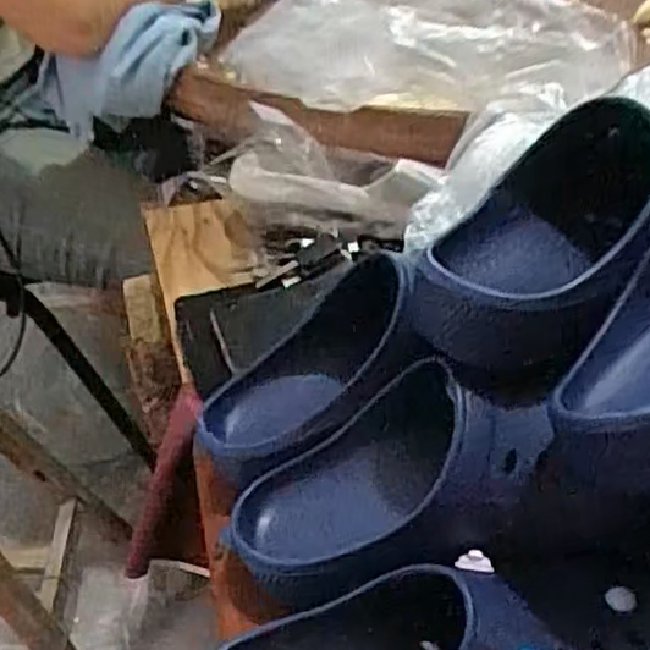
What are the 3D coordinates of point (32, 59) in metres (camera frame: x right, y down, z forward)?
(-0.366, -0.322, 1.103)

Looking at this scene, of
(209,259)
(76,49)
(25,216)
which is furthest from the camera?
(25,216)

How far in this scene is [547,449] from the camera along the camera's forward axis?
396mm

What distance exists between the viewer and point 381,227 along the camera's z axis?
66.9 cm

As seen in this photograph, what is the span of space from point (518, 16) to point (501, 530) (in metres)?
0.435

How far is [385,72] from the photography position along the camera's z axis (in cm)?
65.5

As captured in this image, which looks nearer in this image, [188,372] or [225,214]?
[188,372]

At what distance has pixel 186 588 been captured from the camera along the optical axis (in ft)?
3.812

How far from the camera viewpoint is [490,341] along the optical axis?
0.415m

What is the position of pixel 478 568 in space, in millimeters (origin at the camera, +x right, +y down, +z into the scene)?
(79, 126, 396)

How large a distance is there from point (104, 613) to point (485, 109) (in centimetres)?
94.8

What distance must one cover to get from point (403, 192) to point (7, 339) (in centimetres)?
76.3

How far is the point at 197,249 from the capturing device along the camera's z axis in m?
0.740

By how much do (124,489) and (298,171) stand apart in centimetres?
81.4

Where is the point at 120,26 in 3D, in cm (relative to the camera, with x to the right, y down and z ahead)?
(-18.7, -26.6, 81.0)

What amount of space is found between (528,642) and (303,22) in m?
0.520

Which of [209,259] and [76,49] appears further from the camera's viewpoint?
[76,49]

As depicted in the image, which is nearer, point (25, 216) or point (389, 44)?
point (389, 44)

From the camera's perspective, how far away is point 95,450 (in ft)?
5.350

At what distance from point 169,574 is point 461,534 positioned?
89.0 centimetres

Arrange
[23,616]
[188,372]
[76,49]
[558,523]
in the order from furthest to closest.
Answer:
[23,616] > [76,49] > [188,372] > [558,523]

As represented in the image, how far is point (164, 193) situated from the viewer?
792 millimetres

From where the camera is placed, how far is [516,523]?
40.0 centimetres
